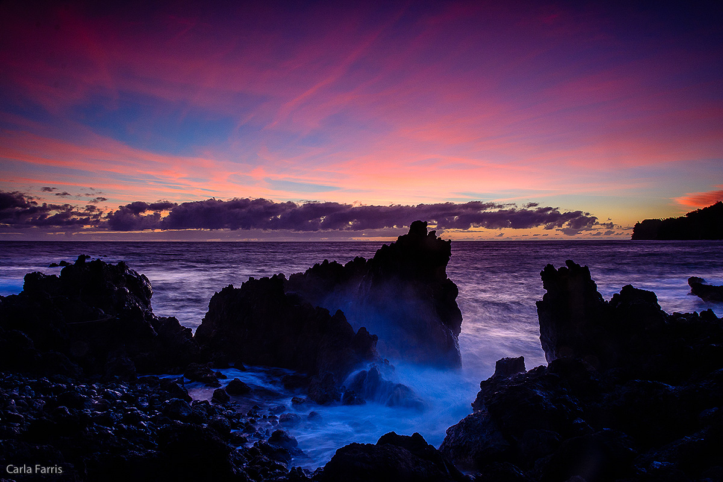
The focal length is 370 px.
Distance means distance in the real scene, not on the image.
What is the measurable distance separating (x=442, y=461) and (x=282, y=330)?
7974 mm

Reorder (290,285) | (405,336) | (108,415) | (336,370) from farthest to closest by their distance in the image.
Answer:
(290,285) → (405,336) → (336,370) → (108,415)

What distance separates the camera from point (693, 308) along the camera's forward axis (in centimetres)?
2097

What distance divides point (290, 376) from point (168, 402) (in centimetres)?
344

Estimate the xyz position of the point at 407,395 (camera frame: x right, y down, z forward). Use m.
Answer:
(1.10, 3.69, 8.73)

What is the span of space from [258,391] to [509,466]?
6.71 meters

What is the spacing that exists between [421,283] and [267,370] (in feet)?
18.3

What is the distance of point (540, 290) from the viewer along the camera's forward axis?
30.3m

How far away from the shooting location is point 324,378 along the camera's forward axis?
924 centimetres

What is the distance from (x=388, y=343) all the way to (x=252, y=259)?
57.4 meters

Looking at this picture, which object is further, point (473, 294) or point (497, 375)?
point (473, 294)

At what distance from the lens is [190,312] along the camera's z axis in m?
18.8

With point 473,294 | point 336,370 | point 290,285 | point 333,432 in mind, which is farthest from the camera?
point 473,294

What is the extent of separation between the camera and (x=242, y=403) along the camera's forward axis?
8.44 m

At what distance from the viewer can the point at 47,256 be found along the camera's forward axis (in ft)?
221

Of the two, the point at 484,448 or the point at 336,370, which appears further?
the point at 336,370

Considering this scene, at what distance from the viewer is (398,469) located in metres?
3.84

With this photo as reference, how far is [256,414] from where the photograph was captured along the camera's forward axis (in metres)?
7.82

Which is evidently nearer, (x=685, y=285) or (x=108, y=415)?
(x=108, y=415)

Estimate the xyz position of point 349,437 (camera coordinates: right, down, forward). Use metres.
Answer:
(-0.24, 3.94, 7.33)

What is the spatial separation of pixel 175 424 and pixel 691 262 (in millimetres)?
66010

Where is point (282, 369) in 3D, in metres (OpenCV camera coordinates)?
(-2.39, 3.89, 11.10)

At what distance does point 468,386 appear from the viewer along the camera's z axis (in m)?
10.4
